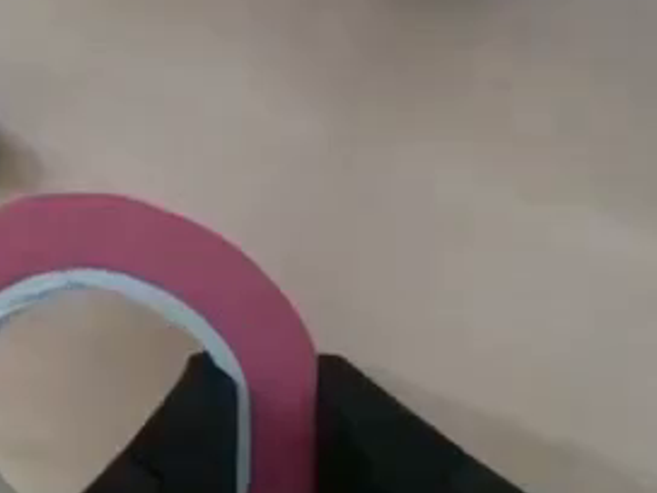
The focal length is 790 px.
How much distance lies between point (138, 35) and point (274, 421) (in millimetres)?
120

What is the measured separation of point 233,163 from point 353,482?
115 millimetres

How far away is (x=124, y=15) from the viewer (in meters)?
0.185

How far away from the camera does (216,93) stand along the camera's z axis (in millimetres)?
183

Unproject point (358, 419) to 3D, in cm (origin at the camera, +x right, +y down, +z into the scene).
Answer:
(0.3, 1.8, 8.5)

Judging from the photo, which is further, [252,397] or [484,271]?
[484,271]

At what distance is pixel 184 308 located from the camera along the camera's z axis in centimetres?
9.9

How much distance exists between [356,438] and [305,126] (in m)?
0.113

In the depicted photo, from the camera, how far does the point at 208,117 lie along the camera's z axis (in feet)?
0.600

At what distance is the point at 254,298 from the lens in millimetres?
99

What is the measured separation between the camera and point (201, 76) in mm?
184

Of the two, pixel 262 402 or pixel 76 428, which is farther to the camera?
pixel 76 428

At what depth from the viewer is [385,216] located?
181mm

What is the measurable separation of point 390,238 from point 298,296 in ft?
0.080

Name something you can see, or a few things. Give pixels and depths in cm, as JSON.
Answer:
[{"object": "pink tape roll", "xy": [68, 395], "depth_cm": 17.5}]

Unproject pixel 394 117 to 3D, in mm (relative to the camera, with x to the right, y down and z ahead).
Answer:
(14, -29, 184)

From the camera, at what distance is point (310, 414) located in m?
0.094
